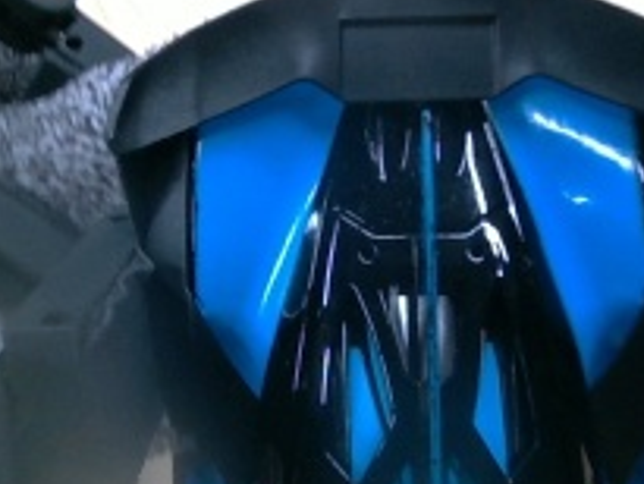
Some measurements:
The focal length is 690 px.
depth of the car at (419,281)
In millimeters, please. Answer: ~74 mm.
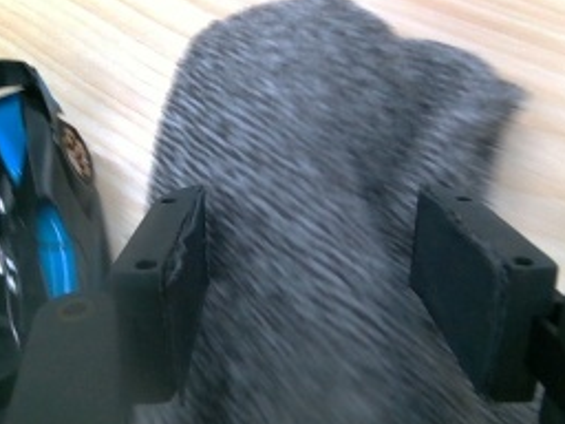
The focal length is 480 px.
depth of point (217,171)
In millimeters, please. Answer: ~140 mm.
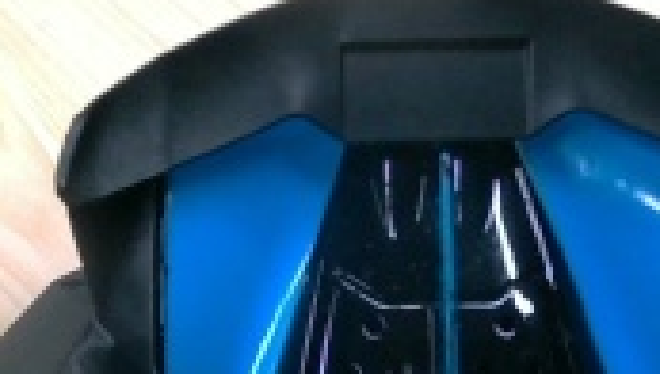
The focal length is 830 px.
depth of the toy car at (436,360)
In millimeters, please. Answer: ~72 mm.
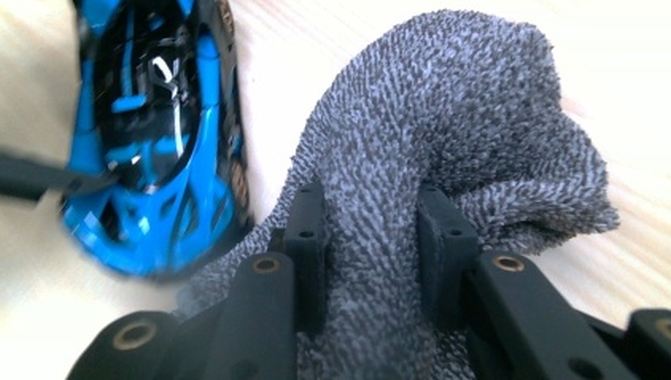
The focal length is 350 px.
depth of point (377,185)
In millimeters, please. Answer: ~83 mm.
